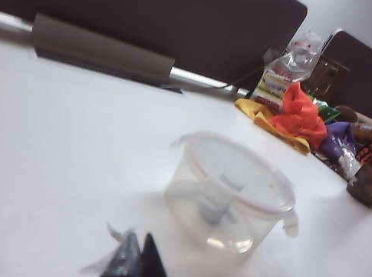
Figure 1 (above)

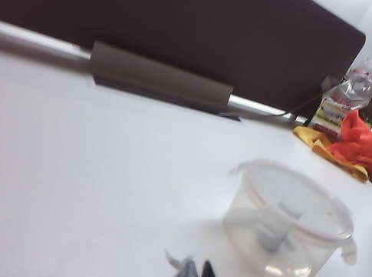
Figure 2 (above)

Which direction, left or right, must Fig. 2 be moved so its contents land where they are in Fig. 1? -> left
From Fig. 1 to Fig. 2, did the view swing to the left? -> yes
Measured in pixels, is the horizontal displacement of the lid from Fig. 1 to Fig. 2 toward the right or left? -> right
